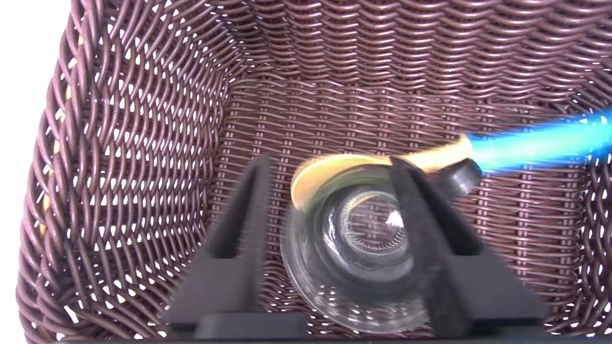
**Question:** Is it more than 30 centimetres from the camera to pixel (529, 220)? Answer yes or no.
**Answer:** no

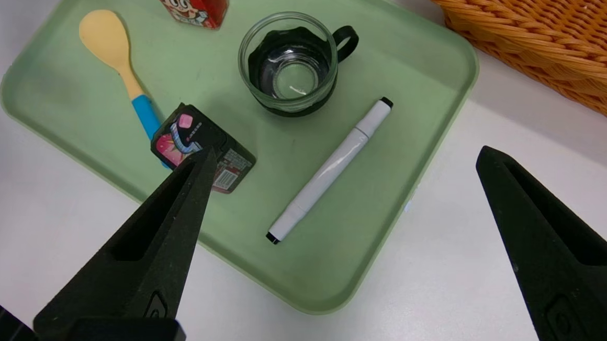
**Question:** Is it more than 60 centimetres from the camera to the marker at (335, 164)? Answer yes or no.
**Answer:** no

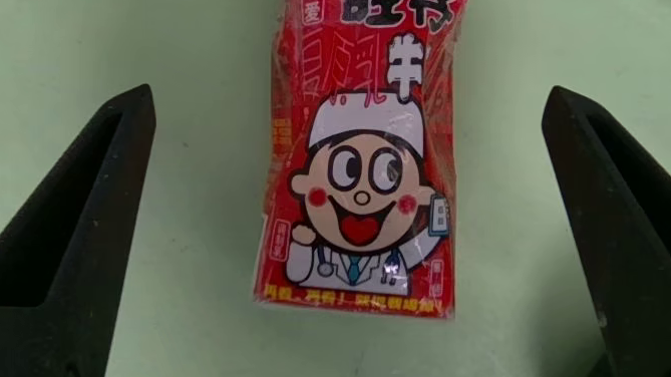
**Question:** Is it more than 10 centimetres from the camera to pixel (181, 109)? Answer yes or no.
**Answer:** yes

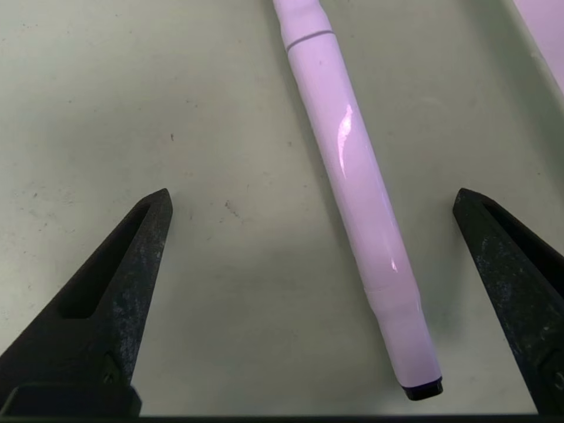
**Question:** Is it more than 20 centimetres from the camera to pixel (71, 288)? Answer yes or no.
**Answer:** no

